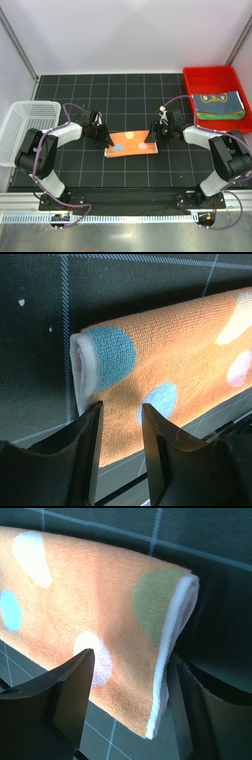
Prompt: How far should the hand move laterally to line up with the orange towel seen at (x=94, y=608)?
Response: 0.024 m left

